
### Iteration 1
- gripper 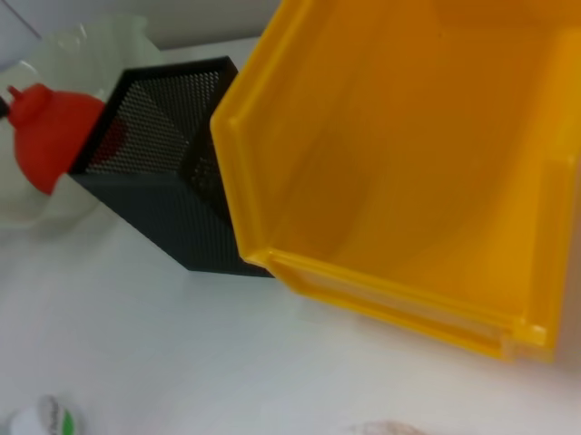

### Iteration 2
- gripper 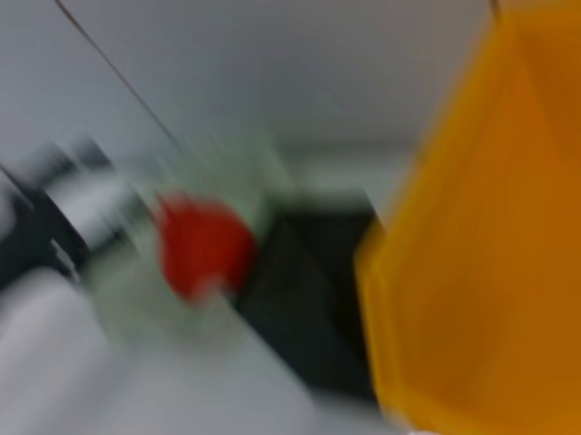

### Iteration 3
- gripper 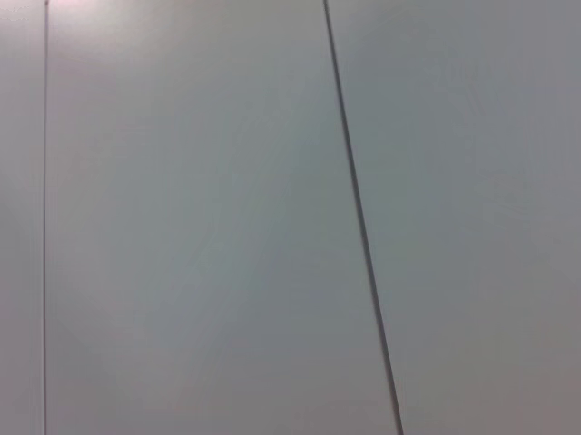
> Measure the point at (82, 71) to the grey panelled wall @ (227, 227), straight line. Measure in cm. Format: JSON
{"value_cm": 29.0}
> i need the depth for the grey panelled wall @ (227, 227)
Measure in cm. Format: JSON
{"value_cm": 50.6}
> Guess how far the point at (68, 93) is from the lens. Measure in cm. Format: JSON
{"value_cm": 64.9}
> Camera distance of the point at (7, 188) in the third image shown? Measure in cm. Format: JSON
{"value_cm": 67.5}
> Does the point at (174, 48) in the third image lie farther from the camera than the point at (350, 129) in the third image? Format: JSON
{"value": true}
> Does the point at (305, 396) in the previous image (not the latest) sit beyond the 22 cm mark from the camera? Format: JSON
{"value": true}
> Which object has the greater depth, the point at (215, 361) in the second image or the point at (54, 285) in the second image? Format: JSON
{"value": "point at (54, 285) in the second image"}
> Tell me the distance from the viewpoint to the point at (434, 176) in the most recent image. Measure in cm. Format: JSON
{"value_cm": 41.4}
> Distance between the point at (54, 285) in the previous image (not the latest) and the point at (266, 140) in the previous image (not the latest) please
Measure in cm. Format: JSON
{"value_cm": 34.3}
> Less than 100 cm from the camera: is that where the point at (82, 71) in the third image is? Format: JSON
{"value": true}
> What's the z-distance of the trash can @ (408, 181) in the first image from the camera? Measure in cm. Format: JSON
{"value_cm": 32.0}
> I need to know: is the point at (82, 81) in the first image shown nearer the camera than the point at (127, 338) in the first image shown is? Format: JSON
{"value": false}
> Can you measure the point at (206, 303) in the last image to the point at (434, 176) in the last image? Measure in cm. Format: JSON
{"value_cm": 23.5}
